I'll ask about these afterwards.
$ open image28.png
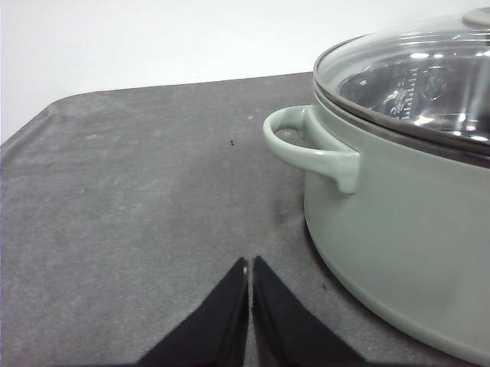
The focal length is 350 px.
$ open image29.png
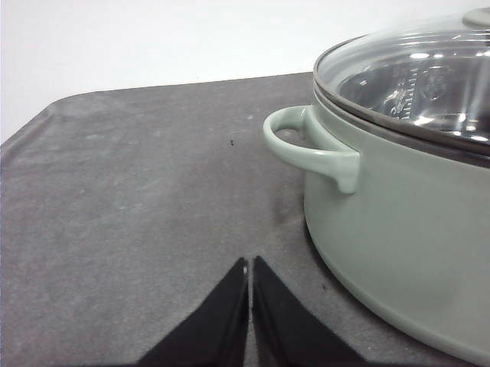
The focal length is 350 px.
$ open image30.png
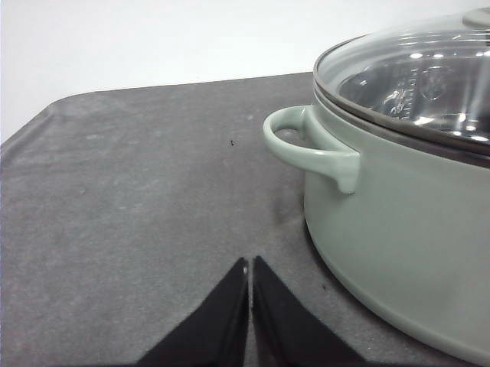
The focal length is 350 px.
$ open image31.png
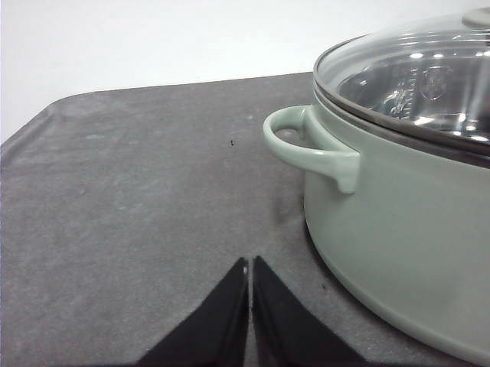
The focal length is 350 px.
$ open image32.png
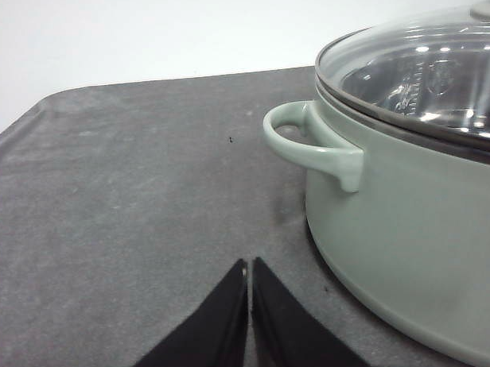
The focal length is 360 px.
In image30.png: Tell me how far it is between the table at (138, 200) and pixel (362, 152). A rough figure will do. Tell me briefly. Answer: About 28 centimetres, straight-line.
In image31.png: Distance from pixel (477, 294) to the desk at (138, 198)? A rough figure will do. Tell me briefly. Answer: approx 32 centimetres
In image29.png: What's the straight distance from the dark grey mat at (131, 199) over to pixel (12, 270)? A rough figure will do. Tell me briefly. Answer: Straight line: 12 centimetres.
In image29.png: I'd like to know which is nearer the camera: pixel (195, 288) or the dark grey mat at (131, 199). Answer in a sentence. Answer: Pixel (195, 288) is the nearer one.
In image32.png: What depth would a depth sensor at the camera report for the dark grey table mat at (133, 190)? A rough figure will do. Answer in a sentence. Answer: It's roughly 40 centimetres from the lens.
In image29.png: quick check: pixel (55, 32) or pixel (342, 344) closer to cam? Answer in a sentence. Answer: The nearer one is pixel (342, 344).
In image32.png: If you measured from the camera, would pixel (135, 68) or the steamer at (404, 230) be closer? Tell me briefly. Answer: Looks like the steamer at (404, 230).
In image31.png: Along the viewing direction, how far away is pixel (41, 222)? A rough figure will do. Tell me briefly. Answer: Close to 36 centimetres.
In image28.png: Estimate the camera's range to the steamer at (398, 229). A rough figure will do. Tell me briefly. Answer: Close to 17 centimetres.
